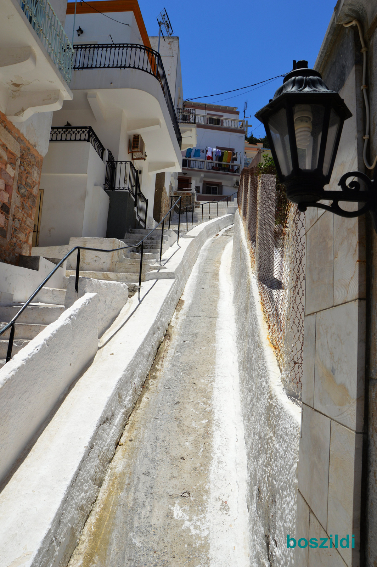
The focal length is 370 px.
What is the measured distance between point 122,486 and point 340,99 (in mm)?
3143

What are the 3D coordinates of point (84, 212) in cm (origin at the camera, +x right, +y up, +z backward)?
(-257, 177, -920)

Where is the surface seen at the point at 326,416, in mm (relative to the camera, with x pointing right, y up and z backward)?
(575, -556, -1556)

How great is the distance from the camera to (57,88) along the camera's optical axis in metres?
6.11

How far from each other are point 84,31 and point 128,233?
23.7ft

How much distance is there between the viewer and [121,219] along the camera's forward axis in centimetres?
1059

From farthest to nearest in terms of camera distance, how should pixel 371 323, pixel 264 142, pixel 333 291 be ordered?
pixel 264 142
pixel 333 291
pixel 371 323

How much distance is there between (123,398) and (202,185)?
3048 centimetres

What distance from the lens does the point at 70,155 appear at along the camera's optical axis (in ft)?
30.1

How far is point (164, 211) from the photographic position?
61.9 feet

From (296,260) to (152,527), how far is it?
7.58 feet

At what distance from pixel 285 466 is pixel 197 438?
1686mm

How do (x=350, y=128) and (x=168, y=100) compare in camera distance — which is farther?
(x=168, y=100)

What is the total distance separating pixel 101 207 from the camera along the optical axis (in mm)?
10133

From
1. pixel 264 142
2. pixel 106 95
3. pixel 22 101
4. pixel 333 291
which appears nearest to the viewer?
pixel 333 291

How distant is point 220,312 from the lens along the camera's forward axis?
6.95 metres

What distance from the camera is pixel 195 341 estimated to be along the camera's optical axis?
18.8 feet

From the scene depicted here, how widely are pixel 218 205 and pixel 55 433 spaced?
21.7 m

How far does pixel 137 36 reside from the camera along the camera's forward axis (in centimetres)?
1241

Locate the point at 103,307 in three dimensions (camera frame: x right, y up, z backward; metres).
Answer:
(-1.12, -0.31, -4.91)

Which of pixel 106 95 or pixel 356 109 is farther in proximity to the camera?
pixel 106 95

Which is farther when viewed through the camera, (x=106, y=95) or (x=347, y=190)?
(x=106, y=95)

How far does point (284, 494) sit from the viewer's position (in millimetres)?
2131
